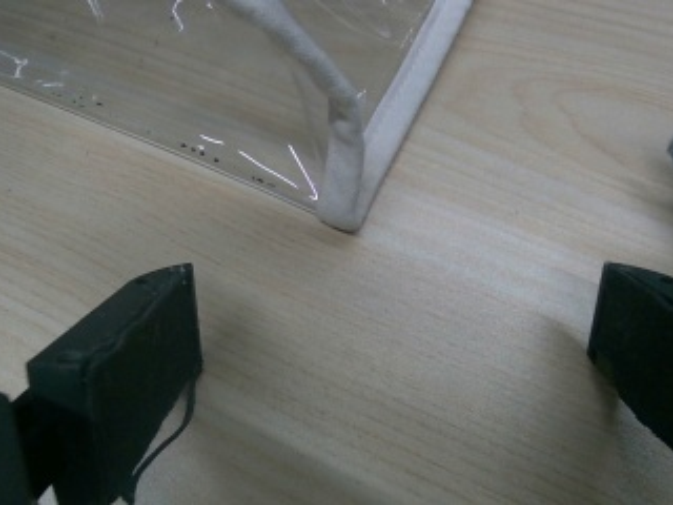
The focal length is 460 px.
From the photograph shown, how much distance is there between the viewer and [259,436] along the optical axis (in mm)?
96

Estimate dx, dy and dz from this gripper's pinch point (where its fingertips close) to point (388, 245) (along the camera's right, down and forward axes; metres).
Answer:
(0.000, -0.008, 0.003)

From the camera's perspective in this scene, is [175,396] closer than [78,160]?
Yes

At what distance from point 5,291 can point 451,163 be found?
119 millimetres

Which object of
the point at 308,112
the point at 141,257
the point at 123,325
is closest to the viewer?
the point at 123,325

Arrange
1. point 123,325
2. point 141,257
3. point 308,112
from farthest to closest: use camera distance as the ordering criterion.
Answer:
point 308,112 > point 141,257 > point 123,325

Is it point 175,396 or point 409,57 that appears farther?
point 409,57

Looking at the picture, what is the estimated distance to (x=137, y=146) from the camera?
0.135m

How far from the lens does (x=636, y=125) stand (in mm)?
129

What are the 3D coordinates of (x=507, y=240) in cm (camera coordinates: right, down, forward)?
(4.3, -0.3, 11.4)

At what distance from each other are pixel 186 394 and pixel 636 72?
15.9 cm

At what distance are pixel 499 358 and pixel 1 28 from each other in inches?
7.68

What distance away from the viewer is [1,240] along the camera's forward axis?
12.2 cm

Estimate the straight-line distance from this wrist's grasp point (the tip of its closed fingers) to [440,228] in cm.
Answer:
1.9

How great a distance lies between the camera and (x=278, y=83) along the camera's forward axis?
0.144 metres

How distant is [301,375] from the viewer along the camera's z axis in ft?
0.331

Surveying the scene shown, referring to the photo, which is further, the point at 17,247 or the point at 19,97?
the point at 19,97

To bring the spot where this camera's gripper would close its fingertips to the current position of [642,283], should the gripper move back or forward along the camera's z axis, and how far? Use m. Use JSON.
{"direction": "back", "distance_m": 0.038}

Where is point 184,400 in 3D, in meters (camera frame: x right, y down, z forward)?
(-0.033, 0.032, 0.100)

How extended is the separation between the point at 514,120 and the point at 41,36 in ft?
0.527

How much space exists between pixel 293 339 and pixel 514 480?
5.4 cm

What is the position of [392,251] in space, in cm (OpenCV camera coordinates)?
(1.4, 0.0, 11.4)

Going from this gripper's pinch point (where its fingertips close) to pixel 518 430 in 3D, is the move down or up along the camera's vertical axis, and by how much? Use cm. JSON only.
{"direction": "down", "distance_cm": 3.0}

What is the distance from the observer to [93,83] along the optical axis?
0.486 feet

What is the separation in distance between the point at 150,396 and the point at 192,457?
3.2cm

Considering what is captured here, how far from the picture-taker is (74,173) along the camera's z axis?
5.15 inches

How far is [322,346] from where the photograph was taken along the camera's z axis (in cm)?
10.4
